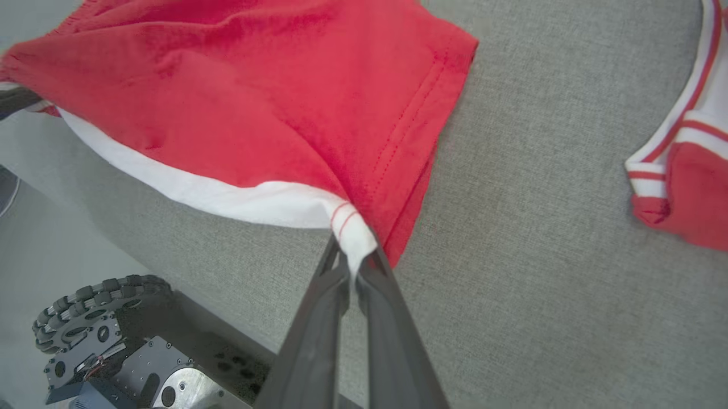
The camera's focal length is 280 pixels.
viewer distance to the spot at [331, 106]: 153mm.
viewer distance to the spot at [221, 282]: 173mm.
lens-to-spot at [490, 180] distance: 137mm.
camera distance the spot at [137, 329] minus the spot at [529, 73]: 277mm.
